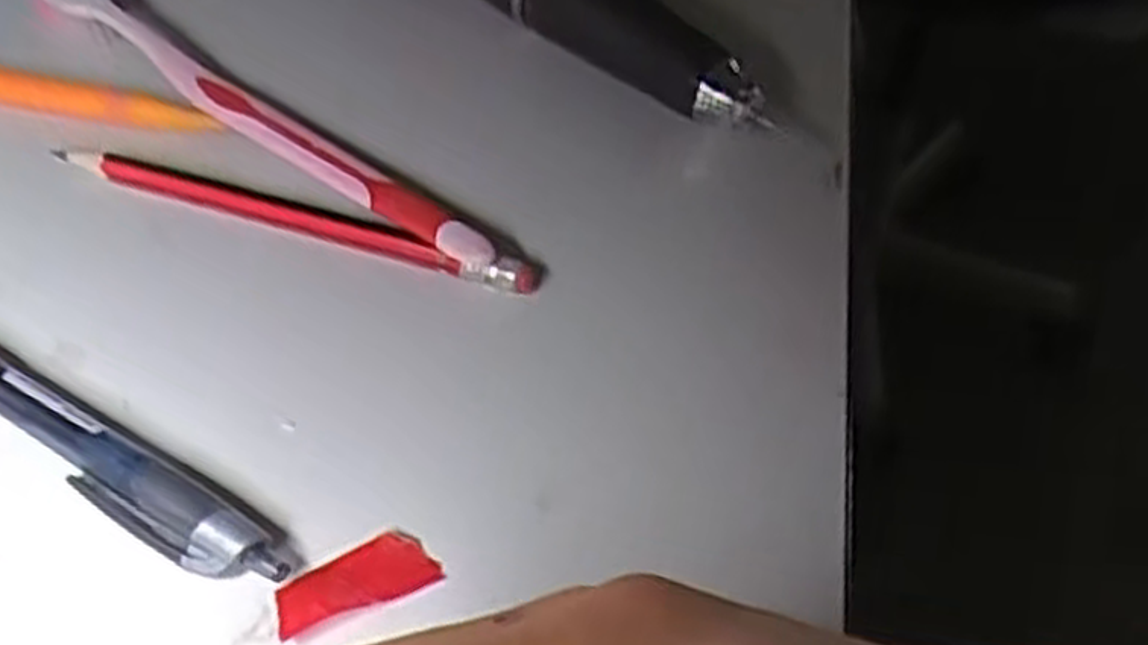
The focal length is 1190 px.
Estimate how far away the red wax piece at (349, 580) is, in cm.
24.0
